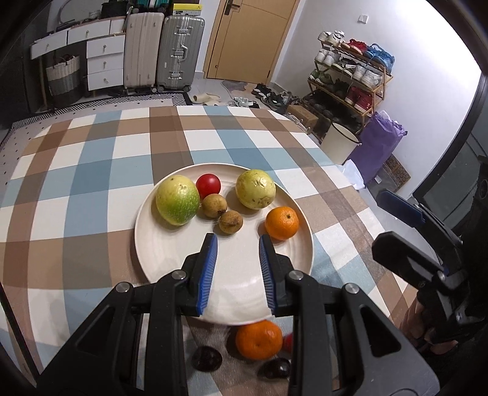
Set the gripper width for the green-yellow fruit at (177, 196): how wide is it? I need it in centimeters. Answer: 4.7
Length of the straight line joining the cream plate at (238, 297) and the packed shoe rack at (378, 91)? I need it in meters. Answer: 1.604
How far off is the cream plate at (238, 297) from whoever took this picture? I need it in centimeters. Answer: 16.4
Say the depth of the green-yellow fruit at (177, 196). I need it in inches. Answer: 6.9
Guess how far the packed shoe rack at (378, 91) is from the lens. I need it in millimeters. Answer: 985
